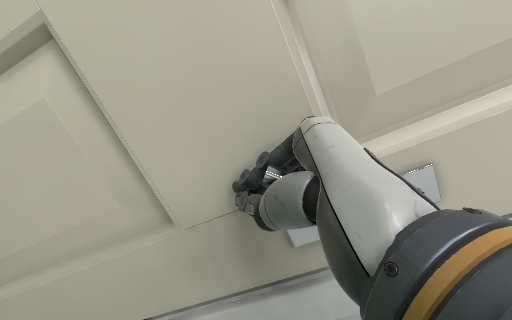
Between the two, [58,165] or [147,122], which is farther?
[58,165]

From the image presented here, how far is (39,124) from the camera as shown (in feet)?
0.706

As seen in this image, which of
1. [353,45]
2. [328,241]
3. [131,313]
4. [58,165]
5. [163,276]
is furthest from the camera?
[131,313]

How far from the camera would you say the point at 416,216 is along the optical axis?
0.068m

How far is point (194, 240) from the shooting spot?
240 mm

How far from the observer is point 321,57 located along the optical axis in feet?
0.599

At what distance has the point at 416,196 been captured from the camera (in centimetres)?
7.3

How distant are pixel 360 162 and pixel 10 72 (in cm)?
32.8

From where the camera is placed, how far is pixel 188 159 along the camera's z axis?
210 millimetres

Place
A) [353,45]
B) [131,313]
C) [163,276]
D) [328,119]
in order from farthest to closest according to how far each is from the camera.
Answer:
[131,313] > [163,276] > [353,45] > [328,119]

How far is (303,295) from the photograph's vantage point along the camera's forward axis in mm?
236

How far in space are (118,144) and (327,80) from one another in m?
0.223

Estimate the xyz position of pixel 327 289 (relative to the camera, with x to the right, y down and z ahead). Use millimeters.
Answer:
(79, 143, 230)

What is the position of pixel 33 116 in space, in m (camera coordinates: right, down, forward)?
(-0.228, -0.045, 0.213)

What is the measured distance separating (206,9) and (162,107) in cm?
9.1

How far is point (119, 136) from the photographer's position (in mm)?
211

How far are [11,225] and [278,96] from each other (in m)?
0.362

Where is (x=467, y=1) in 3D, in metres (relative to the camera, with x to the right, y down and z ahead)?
(0.160, -0.120, 0.157)

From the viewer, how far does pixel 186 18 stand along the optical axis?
172mm

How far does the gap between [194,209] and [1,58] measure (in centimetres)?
23.3

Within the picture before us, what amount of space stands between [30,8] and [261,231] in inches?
11.57

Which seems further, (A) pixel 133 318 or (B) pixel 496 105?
(A) pixel 133 318

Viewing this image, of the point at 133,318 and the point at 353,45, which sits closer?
the point at 353,45
